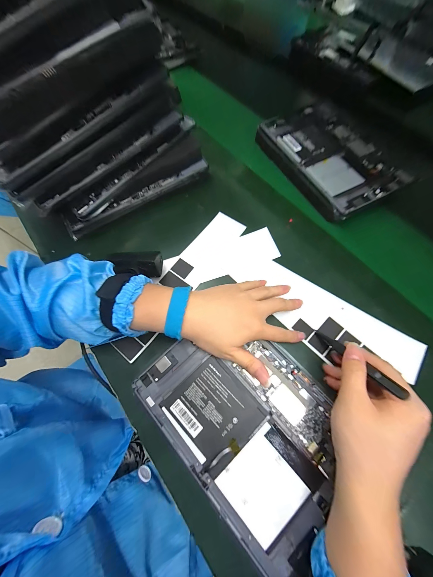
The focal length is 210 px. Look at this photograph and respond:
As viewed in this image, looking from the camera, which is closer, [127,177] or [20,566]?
[20,566]

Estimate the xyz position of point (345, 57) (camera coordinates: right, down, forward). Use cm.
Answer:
(31.6, -56.8, 51.2)

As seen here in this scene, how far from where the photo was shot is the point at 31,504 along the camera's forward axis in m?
0.17

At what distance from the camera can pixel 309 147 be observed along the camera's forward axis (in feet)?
1.29

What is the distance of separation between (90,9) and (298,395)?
1.483 ft

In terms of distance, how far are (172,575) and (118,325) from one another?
0.29 meters

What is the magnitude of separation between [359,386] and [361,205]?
0.910 ft

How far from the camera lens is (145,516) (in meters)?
0.25

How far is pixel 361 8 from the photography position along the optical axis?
0.65 meters

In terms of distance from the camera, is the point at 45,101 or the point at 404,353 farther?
the point at 404,353

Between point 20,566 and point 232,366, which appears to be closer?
point 20,566

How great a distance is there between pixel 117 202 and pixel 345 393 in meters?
0.40

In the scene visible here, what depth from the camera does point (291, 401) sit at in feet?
0.81

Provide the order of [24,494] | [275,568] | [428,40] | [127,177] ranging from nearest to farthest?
[24,494] → [275,568] → [127,177] → [428,40]

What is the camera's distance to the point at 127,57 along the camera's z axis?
9.12 inches

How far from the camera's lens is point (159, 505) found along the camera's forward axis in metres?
0.27

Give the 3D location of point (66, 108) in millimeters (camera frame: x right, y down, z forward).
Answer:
(-167, -201, 232)

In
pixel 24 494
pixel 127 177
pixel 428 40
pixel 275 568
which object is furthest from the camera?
pixel 428 40

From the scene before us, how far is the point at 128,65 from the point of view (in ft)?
0.78

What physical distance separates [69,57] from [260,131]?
0.33 m

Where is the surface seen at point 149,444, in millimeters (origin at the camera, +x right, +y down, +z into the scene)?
(-85, 197, 263)

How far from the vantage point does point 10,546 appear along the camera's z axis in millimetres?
145

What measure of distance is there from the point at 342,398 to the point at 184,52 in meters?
0.82
